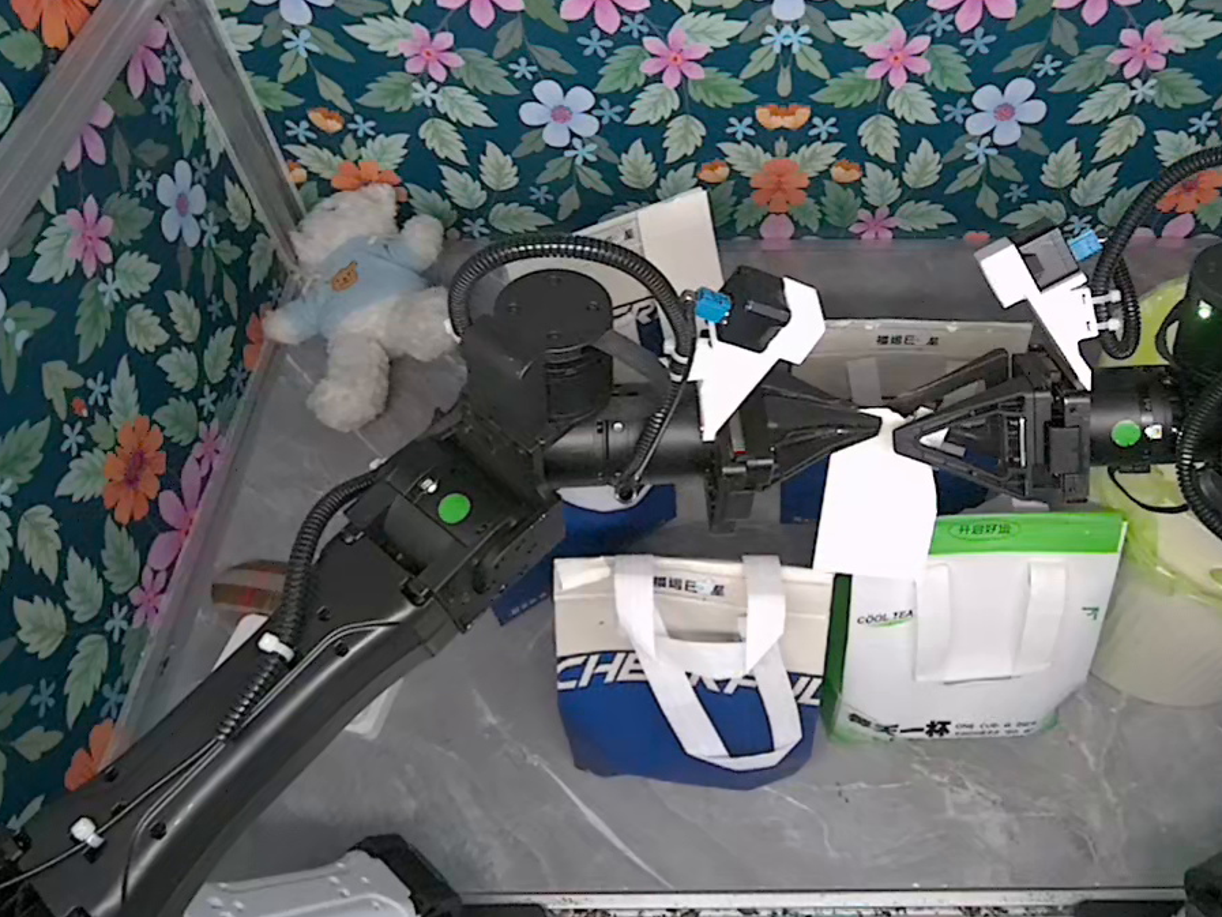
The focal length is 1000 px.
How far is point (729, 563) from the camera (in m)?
0.693
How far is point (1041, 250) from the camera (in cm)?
53.7
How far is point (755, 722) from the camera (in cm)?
71.2
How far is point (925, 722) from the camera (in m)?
0.806
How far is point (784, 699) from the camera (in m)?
0.696
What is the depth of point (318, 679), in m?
0.435
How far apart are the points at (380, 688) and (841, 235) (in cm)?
90.0
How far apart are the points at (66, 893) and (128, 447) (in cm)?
64.7
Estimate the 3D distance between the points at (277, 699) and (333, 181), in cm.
87.7
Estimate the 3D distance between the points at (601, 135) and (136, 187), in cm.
47.1
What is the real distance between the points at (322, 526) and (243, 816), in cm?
12.6
